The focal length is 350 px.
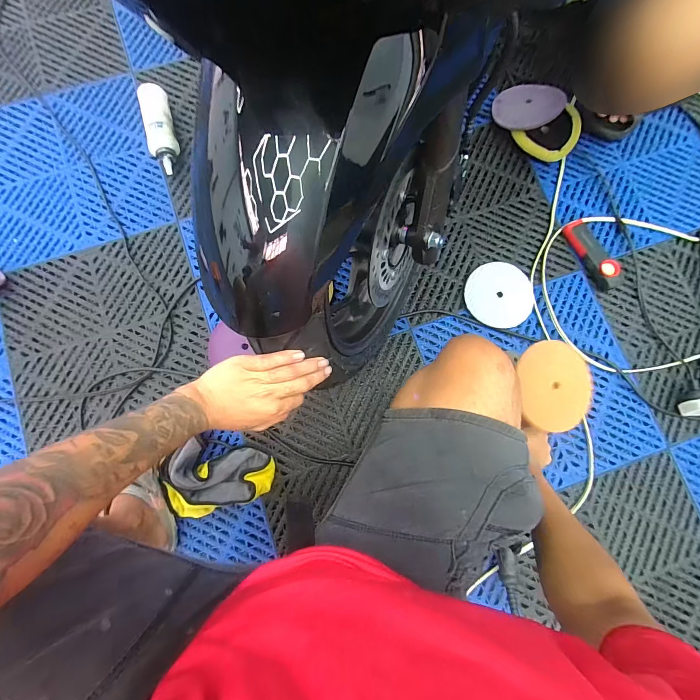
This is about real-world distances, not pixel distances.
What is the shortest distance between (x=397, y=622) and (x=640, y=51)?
1.067 metres

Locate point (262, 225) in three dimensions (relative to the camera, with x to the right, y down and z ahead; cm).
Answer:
(-7.9, -11.3, 31.6)

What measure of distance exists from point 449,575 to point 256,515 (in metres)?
0.451

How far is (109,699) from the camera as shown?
281 millimetres

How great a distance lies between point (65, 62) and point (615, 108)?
1.294 metres

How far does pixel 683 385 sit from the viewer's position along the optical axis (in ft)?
2.372

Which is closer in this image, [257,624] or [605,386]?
[257,624]

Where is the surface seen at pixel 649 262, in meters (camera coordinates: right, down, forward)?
(0.657, -0.193, 0.771)

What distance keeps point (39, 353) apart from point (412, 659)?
899 millimetres

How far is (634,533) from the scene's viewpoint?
687 mm

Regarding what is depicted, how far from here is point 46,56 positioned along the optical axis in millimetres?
841

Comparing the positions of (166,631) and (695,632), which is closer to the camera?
(166,631)

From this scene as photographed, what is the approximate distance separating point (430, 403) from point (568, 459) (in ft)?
1.583

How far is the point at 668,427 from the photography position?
28.38 inches

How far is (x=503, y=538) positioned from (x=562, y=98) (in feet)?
2.892

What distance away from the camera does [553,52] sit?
2.645ft

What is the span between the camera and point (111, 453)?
280 millimetres

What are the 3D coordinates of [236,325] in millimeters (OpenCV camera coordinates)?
(-113, -24, 349)

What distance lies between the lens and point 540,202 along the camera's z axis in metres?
0.788

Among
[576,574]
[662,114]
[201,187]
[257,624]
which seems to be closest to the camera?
[257,624]

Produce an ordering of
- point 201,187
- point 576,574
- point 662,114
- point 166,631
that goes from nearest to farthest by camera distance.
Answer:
point 201,187 → point 166,631 → point 576,574 → point 662,114

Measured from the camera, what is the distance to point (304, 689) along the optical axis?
18.4 centimetres

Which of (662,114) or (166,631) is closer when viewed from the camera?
(166,631)
